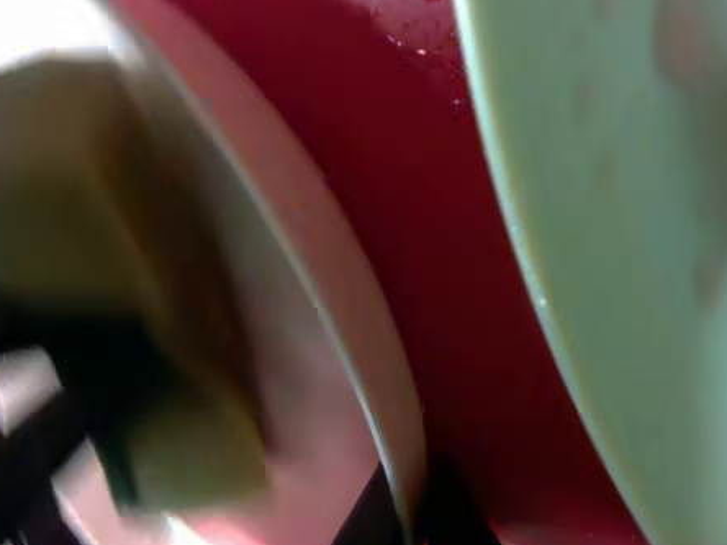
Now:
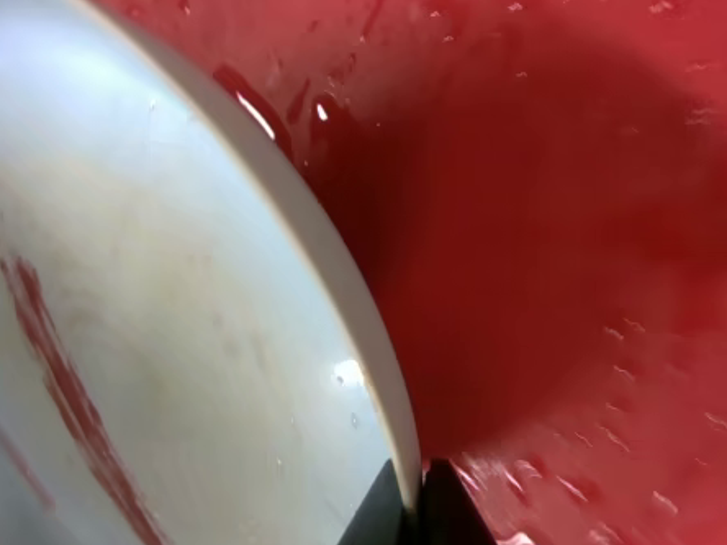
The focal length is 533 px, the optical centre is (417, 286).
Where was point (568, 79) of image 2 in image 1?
out of view
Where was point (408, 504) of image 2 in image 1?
on the gripper
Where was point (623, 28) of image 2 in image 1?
out of view
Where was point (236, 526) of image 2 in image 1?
out of view
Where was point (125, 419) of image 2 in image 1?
out of view
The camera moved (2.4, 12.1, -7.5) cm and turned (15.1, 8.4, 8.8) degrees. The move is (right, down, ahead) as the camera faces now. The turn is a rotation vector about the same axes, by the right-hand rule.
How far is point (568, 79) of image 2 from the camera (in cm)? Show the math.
In image 1: out of view, so can't triangulate
Estimated depth ~ 12.7 cm
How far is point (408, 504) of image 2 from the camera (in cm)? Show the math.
In image 1: it moves with the camera, so can't triangulate
Estimated depth ~ 7.6 cm
